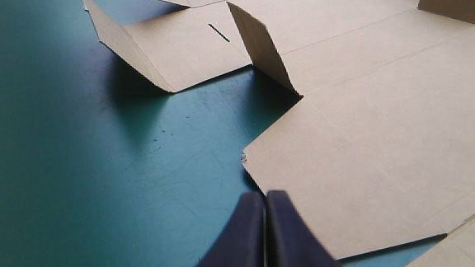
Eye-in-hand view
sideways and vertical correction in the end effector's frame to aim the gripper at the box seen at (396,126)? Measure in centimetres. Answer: right 13 centimetres / down 8 centimetres
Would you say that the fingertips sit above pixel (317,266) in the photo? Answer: yes
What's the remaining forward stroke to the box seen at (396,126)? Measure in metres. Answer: 0.27 metres
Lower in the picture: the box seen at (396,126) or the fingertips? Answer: the fingertips
